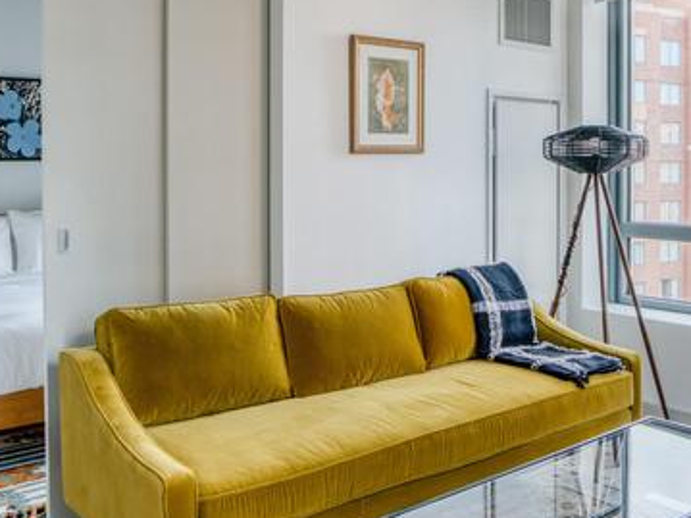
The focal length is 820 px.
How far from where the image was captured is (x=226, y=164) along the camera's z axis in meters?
3.50

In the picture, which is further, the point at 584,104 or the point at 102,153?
the point at 584,104

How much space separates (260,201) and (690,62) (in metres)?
2.38

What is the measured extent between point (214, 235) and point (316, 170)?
1.69 ft

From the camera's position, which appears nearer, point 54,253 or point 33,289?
point 54,253

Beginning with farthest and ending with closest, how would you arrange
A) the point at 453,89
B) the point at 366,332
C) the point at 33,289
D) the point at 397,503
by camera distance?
the point at 33,289 > the point at 453,89 > the point at 366,332 > the point at 397,503

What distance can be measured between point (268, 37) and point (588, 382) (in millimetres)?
2004

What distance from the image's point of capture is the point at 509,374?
345cm

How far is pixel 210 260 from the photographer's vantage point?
3.51 meters

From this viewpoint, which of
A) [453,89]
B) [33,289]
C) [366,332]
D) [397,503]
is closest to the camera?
[397,503]

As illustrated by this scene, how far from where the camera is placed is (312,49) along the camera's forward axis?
3.57 m

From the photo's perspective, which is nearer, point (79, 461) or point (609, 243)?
point (79, 461)

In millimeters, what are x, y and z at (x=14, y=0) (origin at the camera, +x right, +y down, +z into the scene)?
(-2265, -1801, 5931)

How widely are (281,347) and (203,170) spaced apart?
797 mm

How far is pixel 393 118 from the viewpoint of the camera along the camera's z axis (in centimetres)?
383

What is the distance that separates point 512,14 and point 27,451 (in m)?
3.24

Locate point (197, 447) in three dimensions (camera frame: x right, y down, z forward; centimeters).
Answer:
(-44, 57, 269)

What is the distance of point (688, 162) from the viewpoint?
4.13 m

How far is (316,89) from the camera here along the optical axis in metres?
3.59

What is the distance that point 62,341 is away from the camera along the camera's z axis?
3.23 metres

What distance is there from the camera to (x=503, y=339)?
378cm

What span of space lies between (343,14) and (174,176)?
1043 millimetres

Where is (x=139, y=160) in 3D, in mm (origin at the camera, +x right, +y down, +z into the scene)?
(-795, -394, 3348)
